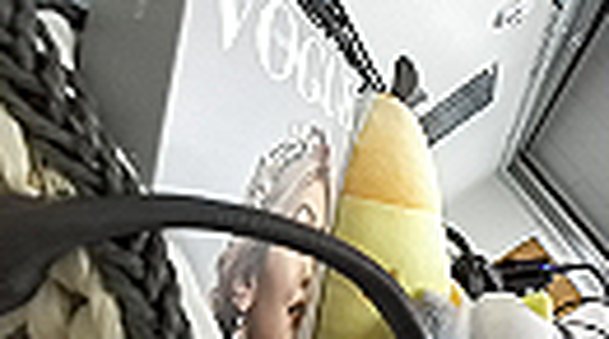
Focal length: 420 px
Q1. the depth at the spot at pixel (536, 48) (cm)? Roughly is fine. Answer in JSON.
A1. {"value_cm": 171}

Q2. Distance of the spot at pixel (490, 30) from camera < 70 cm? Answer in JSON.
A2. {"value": false}

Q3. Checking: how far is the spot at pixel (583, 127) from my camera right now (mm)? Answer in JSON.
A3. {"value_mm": 2634}

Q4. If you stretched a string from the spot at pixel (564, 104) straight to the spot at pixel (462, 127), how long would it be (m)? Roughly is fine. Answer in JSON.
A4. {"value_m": 1.06}

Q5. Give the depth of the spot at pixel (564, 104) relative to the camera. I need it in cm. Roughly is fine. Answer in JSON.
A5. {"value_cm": 266}

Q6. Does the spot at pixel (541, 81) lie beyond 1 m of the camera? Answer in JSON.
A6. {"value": true}

